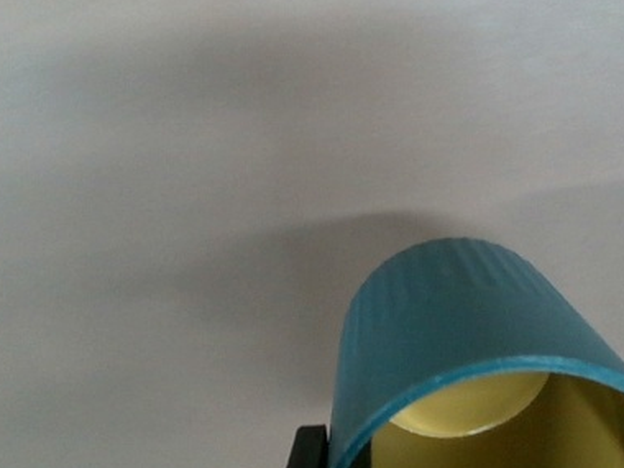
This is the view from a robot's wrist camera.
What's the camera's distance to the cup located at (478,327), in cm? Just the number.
14.6
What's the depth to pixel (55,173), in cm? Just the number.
27.1
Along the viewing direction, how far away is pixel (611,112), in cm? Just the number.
23.1
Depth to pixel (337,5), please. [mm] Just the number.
234
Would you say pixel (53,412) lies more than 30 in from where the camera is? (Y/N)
N.
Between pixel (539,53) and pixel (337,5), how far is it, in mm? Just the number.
77
